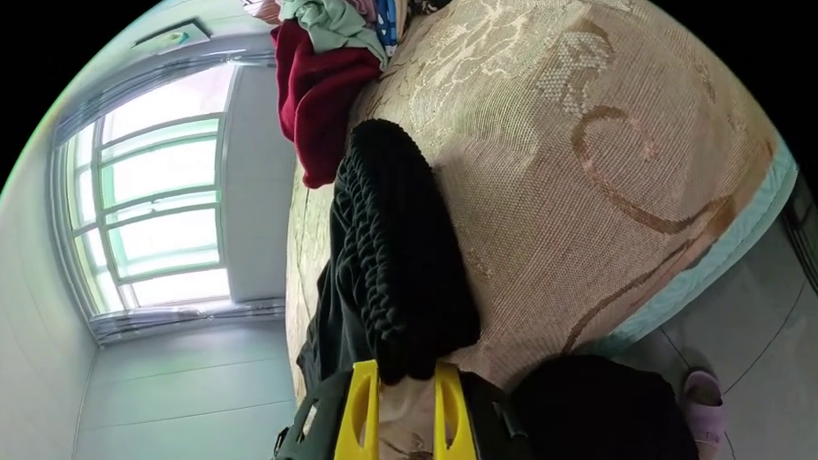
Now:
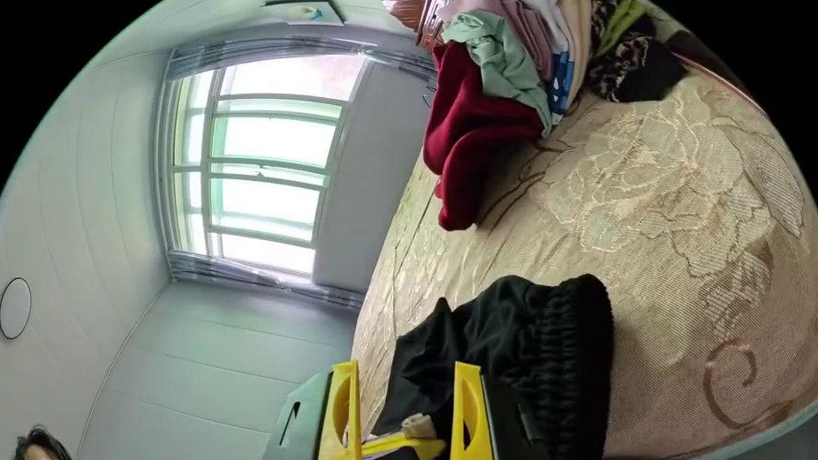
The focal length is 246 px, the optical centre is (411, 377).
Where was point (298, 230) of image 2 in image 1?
[203, 255]
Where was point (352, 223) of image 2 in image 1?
[255, 230]
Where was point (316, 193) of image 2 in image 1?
[211, 211]
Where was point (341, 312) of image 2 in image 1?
[269, 322]
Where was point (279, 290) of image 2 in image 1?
[203, 321]
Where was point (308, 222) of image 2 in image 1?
[211, 242]
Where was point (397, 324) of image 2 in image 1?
[309, 307]
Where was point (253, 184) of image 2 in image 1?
[149, 222]
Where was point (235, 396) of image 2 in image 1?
[195, 442]
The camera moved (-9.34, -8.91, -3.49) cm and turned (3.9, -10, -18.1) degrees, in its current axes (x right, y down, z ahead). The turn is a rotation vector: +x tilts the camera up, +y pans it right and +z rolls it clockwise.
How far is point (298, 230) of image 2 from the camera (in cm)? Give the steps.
Same point in image 1: (203, 255)
Lens distortion: too large to triangulate
Depth by eye ≈ 287.4 cm
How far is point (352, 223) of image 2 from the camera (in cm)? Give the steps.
Same point in image 1: (255, 230)
Lens distortion: too large to triangulate
Depth by eye ≈ 269.1 cm
